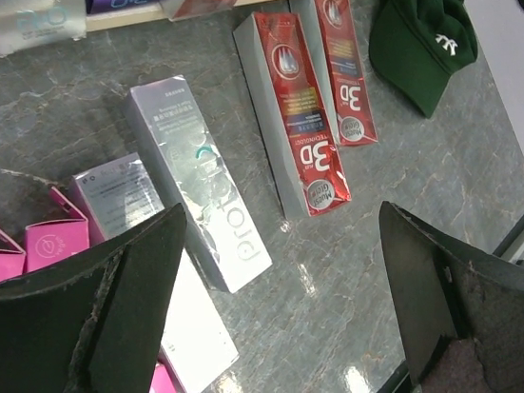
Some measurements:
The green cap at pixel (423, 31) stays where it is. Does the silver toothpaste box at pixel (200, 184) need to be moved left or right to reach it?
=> Right
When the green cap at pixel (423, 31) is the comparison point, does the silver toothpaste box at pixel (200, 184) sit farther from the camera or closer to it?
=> Closer
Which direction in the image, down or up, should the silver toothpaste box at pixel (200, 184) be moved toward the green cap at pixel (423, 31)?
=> Up
